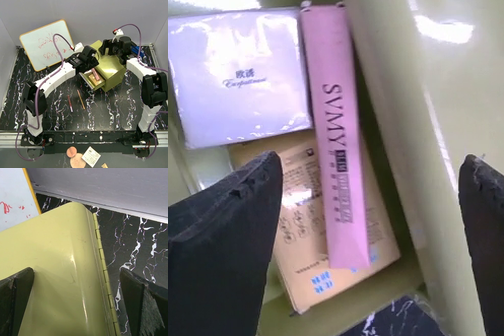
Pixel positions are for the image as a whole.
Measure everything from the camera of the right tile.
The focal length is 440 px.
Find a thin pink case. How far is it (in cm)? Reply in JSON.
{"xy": [339, 149], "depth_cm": 19.7}
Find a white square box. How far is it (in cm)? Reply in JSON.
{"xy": [236, 76], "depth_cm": 18.3}
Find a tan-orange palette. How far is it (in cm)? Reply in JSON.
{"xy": [299, 214], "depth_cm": 21.9}
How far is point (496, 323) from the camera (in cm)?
10.1
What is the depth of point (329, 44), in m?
0.18
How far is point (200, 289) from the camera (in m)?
0.08
